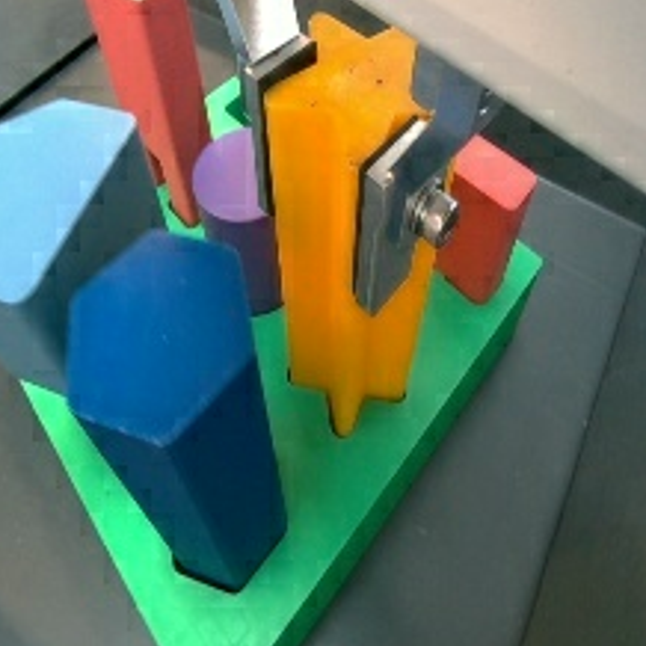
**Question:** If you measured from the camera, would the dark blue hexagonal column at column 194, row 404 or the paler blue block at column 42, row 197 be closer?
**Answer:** The dark blue hexagonal column

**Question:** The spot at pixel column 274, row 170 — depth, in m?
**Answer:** 0.142 m

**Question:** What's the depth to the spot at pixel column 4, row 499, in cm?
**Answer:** 24.9 cm

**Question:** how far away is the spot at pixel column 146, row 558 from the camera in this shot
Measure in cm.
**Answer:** 18.4 cm

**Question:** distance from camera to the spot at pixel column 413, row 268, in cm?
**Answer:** 16.2 cm

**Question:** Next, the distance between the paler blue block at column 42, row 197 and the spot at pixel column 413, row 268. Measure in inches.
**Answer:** 4.7 in

